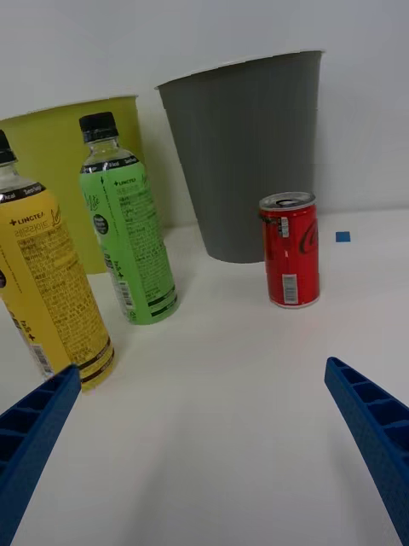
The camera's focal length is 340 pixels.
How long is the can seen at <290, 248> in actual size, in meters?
Approximately 0.114 m
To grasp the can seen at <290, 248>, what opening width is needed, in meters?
Approximately 0.050 m
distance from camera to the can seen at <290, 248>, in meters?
Approximately 0.304 m
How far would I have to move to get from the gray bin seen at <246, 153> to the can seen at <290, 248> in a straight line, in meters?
Approximately 0.137 m
